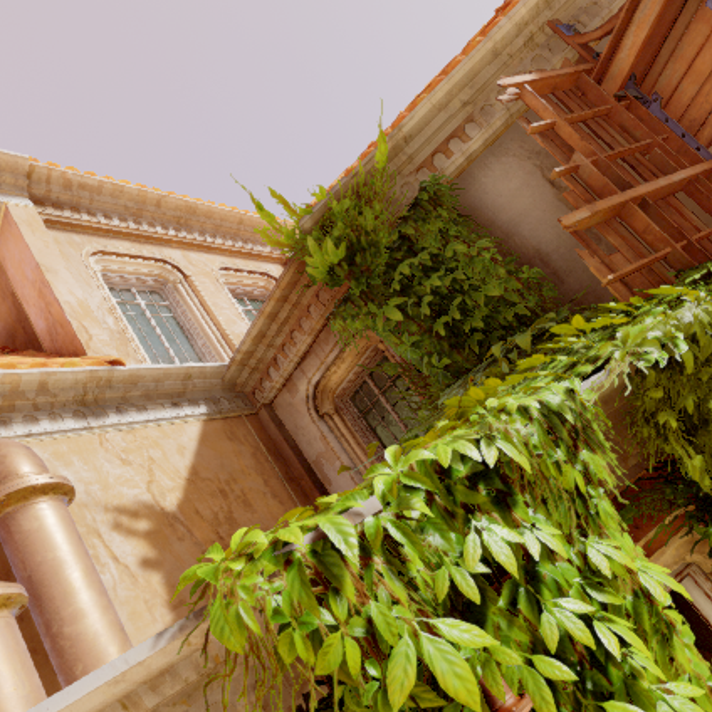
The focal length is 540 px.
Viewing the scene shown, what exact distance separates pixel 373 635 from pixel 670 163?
5.08 metres

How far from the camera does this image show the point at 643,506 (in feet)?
10.00

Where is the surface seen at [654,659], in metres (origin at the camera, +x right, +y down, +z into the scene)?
(1.33, 1.35, 2.11)

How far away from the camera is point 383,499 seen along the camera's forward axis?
7.10 feet

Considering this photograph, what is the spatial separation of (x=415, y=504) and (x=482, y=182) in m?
5.10

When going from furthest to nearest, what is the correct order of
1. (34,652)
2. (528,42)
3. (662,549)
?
(528,42)
(34,652)
(662,549)

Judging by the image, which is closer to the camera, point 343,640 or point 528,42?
point 343,640

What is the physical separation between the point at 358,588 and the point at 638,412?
1.93 metres

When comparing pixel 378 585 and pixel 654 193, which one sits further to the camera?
pixel 654 193

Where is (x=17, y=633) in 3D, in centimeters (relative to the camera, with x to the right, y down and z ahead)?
(-225, 189, 366)

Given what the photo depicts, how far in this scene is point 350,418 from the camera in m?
7.52

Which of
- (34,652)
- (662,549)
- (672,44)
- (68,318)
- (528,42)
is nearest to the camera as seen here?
(662,549)

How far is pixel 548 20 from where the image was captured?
6.08 meters

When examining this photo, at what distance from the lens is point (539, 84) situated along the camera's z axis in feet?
17.9

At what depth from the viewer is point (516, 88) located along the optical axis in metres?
5.34

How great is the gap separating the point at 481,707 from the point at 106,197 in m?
9.70

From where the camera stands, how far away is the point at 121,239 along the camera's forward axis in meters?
9.67

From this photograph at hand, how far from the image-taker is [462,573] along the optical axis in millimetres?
2032

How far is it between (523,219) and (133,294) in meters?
6.48

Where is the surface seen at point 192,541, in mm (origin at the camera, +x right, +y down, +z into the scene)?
(-1820, 2123, 6076)

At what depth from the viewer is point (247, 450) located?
7557 mm

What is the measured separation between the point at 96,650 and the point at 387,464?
10.3 feet

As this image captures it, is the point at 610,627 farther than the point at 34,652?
No
